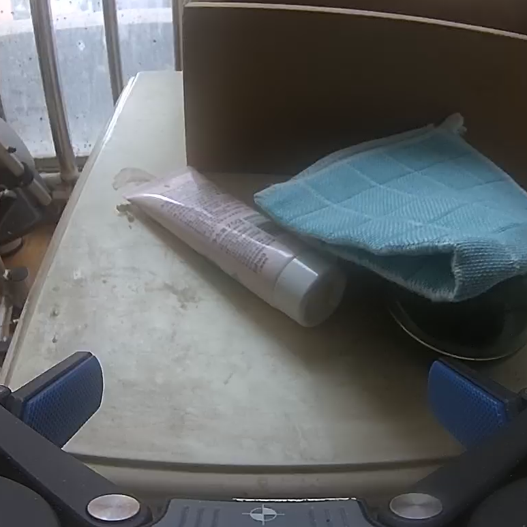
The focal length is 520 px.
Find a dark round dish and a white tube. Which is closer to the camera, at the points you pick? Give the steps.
Dark round dish: at (476, 323), depth ≈ 21.2 cm
White tube: at (237, 245), depth ≈ 24.7 cm
Comparison: 21.2 < 24.7
Closer: dark round dish
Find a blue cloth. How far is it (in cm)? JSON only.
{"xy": [421, 214], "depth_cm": 21.6}
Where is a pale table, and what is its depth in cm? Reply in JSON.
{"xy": [196, 357], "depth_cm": 22.6}
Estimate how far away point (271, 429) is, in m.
0.201
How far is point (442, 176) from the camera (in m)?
0.243
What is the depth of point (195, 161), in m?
0.334
